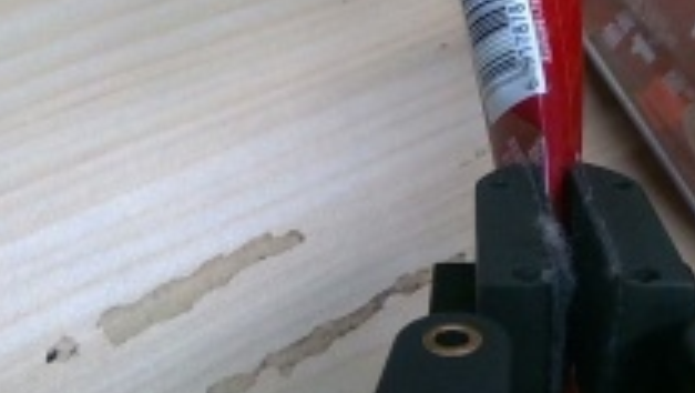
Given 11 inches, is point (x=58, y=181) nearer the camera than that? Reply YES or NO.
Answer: YES.
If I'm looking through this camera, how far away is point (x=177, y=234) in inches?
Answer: 6.7 inches.
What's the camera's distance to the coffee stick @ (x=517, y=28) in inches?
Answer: 3.9 inches.
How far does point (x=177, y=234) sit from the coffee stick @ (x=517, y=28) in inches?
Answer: 3.9 inches.
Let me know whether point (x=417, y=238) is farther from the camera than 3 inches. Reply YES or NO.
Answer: YES.
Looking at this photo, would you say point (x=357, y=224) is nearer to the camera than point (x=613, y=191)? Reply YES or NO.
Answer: NO.
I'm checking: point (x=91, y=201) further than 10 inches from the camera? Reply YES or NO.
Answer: NO.
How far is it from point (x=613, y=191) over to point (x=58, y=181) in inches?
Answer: 5.3 inches.
